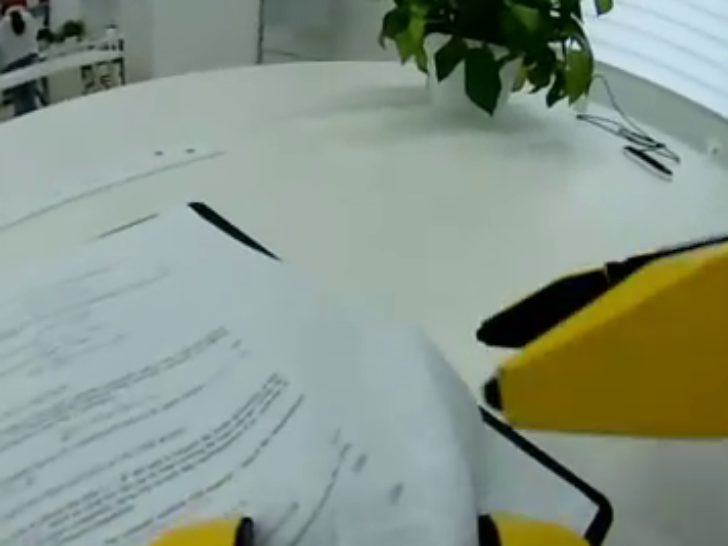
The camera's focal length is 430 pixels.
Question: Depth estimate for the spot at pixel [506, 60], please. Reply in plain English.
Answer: The spot at pixel [506, 60] has a depth from the camera of 56.8 centimeters.

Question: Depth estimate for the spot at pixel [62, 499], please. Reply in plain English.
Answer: The spot at pixel [62, 499] has a depth from the camera of 10.6 centimeters.

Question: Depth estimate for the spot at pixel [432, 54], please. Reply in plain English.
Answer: The spot at pixel [432, 54] has a depth from the camera of 59.3 centimeters.

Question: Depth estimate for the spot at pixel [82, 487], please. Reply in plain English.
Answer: The spot at pixel [82, 487] has a depth from the camera of 11.2 centimeters.

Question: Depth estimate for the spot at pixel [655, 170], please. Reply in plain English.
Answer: The spot at pixel [655, 170] has a depth from the camera of 63.7 centimeters.

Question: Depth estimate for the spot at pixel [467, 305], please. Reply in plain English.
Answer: The spot at pixel [467, 305] has a depth from the camera of 23.3 centimeters.

